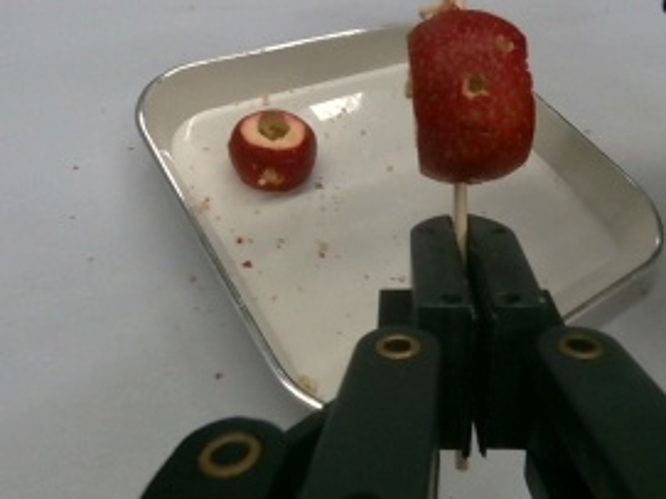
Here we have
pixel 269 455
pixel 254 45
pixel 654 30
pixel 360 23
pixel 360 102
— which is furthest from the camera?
pixel 654 30

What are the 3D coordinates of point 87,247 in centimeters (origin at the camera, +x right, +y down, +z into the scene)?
(-7.4, -0.1, 17.3)

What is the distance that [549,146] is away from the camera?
0.698ft

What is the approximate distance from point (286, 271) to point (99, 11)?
16.3 centimetres

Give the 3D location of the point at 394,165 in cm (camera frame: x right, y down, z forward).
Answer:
(2.4, -3.2, 20.3)

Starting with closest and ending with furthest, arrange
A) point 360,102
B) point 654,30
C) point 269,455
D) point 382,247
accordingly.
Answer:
point 269,455
point 382,247
point 360,102
point 654,30

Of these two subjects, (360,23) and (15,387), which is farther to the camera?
(360,23)

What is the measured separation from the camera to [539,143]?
0.709ft

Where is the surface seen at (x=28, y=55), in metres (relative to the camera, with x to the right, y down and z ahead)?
(-0.119, -0.077, 0.224)

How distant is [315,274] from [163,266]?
46 millimetres

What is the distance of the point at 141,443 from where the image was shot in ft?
0.460

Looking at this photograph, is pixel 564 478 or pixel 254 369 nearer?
pixel 564 478

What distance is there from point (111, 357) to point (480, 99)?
0.121m

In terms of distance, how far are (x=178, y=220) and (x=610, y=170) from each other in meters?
0.159

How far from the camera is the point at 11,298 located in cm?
16.1

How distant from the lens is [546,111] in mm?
211

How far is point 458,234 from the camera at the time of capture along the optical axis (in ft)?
0.320

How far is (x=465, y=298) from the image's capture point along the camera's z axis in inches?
3.13

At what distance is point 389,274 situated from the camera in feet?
0.569

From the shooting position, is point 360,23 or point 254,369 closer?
point 254,369

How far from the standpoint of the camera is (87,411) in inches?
5.67

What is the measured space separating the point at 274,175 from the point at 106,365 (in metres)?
0.074

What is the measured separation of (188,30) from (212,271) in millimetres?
132
